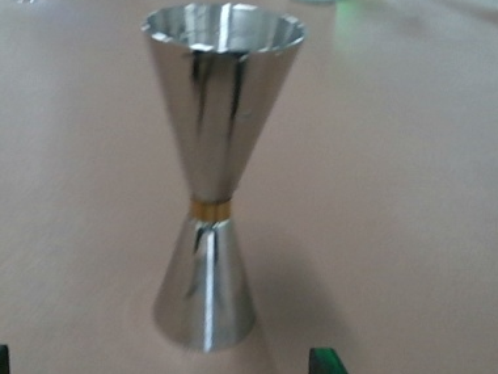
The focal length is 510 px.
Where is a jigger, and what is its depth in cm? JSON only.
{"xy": [216, 190], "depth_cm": 16.8}
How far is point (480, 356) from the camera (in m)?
0.186
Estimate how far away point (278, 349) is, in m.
0.186
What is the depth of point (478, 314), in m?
0.204
